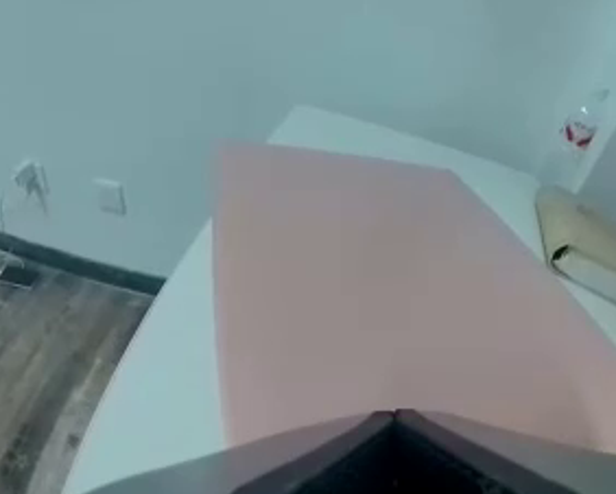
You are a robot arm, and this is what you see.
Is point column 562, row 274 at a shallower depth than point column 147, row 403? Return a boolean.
false
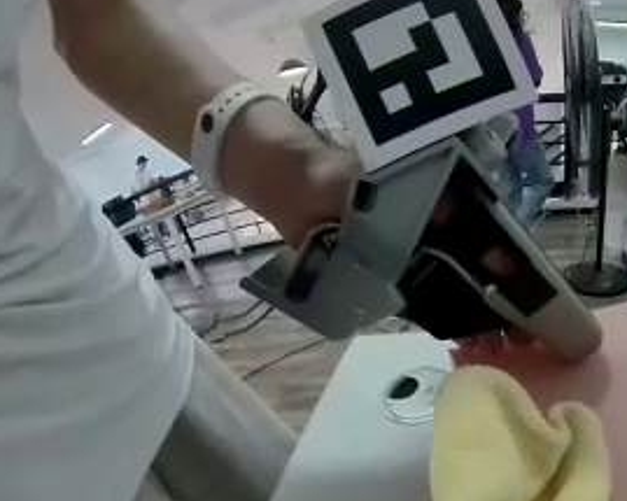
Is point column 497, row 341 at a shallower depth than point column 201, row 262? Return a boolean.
true
